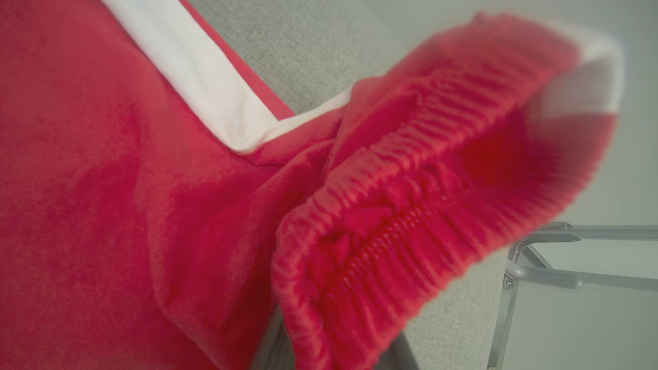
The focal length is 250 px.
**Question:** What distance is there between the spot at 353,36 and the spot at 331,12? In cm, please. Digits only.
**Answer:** 2.3

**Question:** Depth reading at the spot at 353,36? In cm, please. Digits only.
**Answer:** 17.7

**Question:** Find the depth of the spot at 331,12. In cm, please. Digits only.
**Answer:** 17.5

